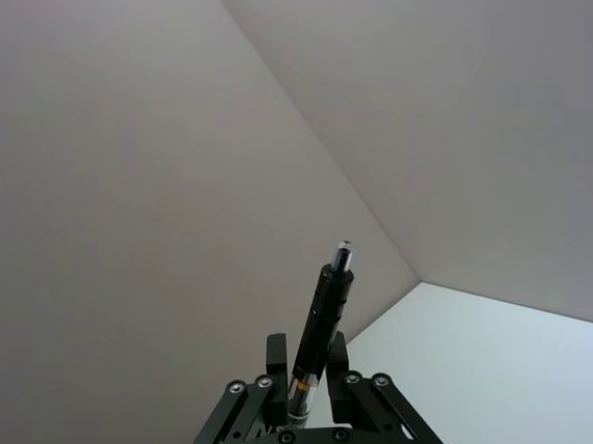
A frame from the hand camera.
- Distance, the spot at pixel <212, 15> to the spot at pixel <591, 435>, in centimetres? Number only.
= 79.0
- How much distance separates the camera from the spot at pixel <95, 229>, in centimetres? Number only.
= 66.5
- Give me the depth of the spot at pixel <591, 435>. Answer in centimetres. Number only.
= 36.1
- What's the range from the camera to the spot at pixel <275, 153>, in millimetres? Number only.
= 763
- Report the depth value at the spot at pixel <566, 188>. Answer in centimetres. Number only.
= 36.9
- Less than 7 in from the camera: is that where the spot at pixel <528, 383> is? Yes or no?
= no
